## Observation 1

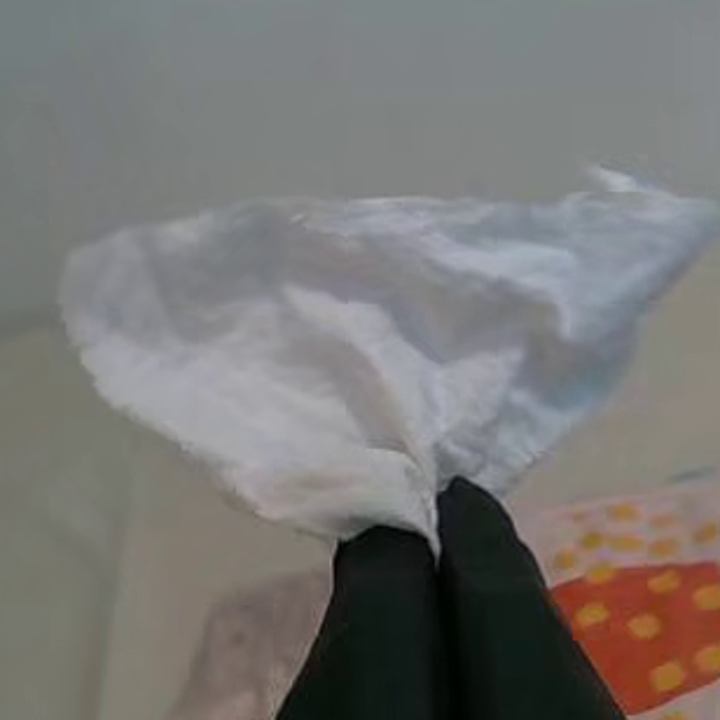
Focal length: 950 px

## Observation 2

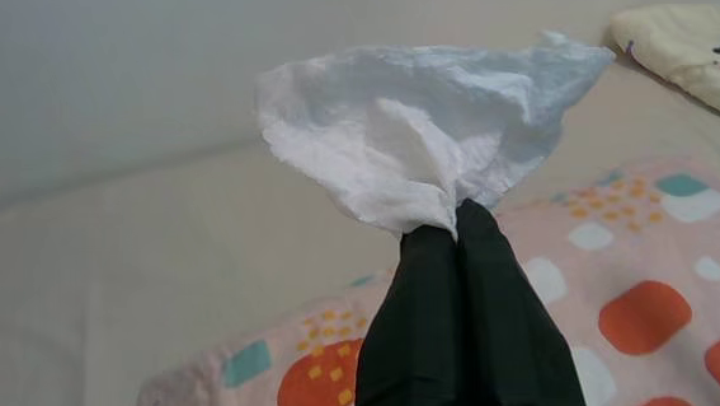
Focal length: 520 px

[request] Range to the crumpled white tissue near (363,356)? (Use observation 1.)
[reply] 11.3 cm
